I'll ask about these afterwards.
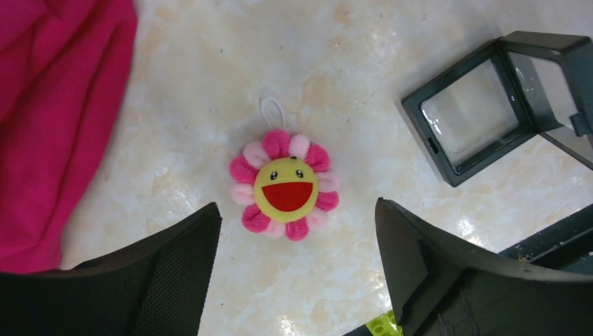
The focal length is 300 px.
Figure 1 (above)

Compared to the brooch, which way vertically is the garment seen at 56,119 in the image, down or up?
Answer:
Up.
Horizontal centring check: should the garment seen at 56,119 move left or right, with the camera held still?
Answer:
Right.
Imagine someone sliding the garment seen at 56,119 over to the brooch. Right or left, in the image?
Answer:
Right.
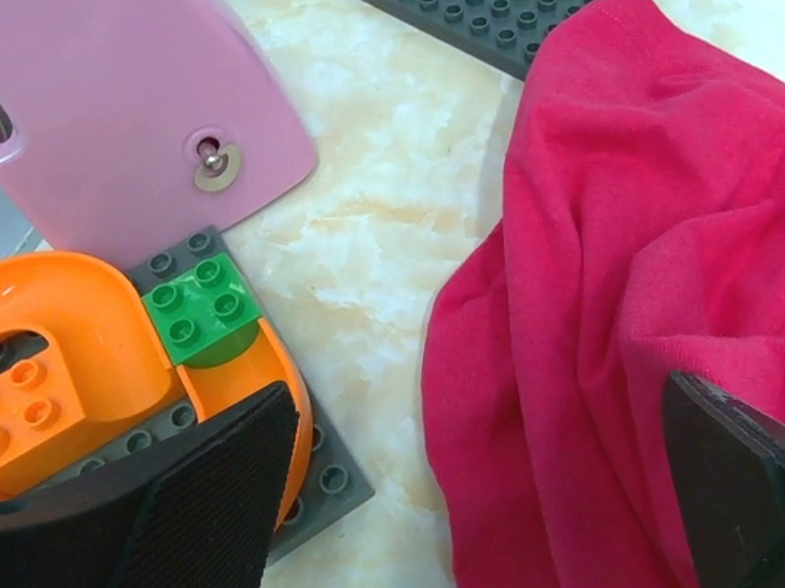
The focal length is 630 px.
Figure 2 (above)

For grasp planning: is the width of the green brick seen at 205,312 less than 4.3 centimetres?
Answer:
Yes.
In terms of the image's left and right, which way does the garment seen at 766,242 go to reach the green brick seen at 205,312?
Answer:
Left.
